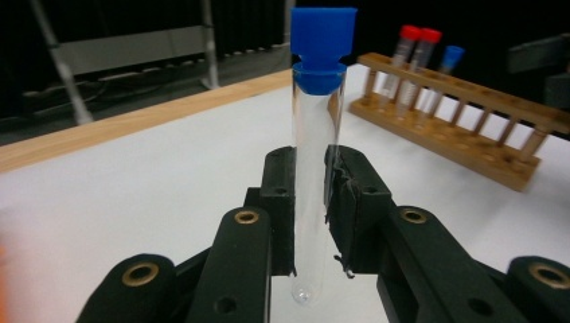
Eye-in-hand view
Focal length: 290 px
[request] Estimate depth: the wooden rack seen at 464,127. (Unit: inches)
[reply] Approximately 16.9 in.
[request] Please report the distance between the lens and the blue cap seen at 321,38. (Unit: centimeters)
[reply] Approximately 6.0 cm.
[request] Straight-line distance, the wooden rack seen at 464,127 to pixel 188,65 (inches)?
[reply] Approximately 84.2 in.
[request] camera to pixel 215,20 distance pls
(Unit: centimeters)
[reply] Approximately 214.2 cm.
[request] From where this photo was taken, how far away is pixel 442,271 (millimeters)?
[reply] Approximately 54 mm.
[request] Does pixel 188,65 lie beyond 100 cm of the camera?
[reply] Yes.
